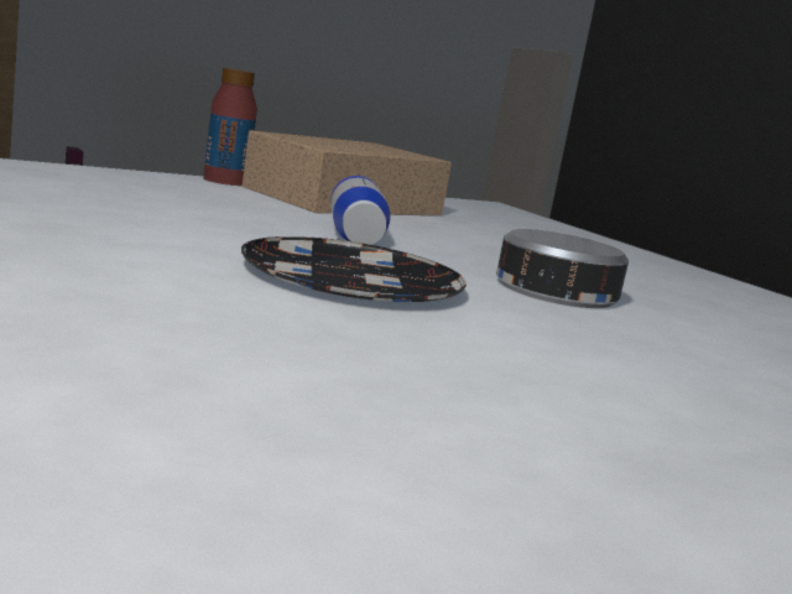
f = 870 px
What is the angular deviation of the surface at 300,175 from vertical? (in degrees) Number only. 0
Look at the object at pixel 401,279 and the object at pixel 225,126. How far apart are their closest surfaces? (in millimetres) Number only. 264
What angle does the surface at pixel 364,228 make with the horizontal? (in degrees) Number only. 90
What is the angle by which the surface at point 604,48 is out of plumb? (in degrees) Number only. 0
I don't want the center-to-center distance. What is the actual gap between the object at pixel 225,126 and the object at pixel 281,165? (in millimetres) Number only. 5
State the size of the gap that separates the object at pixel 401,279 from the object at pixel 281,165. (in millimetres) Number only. 159
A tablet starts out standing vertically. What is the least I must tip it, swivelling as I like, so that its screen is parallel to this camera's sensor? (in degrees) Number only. 14
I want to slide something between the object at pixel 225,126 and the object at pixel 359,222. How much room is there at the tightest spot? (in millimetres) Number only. 157
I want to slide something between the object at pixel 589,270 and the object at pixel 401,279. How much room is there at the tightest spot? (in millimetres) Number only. 40
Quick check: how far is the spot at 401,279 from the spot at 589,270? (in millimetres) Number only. 120
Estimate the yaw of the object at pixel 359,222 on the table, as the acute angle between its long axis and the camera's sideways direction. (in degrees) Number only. 84
